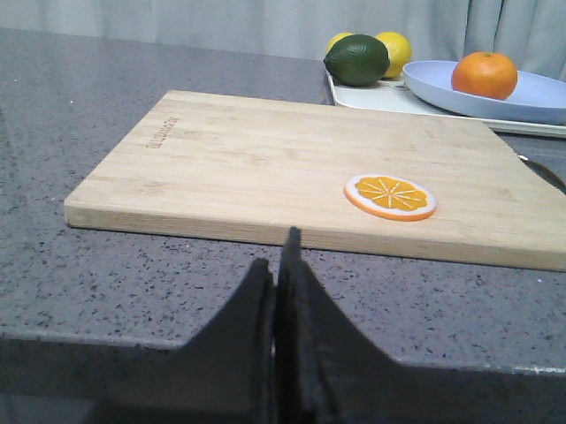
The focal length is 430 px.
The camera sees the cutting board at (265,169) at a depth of 309 millimeters.
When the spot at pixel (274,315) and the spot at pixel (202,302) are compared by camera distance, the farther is the spot at pixel (202,302).
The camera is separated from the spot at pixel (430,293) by 231 millimeters.
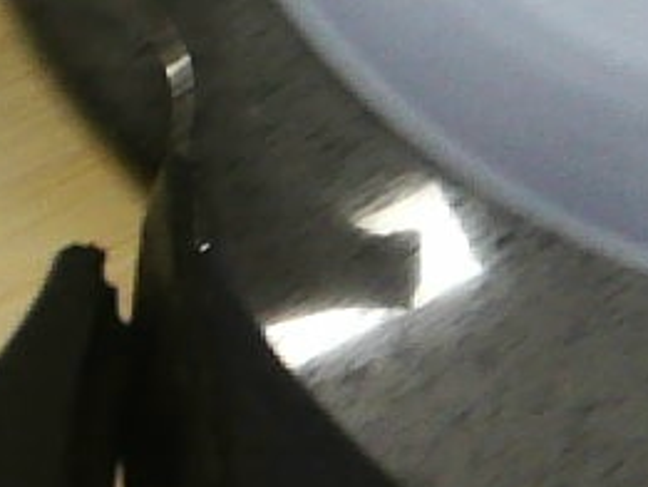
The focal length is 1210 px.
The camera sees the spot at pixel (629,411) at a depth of 249 millimeters.
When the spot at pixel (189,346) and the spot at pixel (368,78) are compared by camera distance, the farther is the spot at pixel (368,78).
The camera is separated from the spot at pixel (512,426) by 247 millimeters.
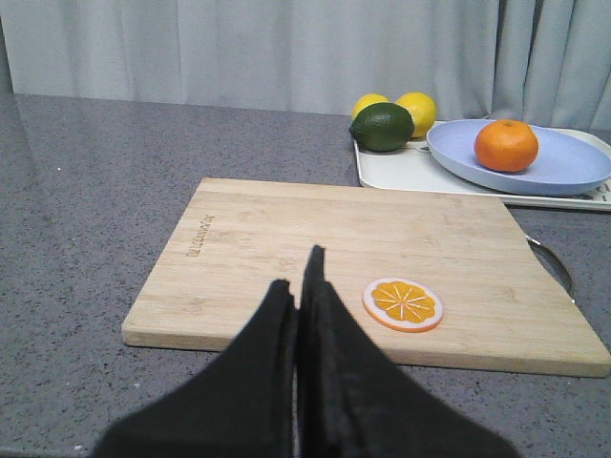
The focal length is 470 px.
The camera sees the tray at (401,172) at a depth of 604 millimeters.
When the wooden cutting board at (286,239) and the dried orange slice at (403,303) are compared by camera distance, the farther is the wooden cutting board.
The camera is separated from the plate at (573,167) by 622 millimeters.
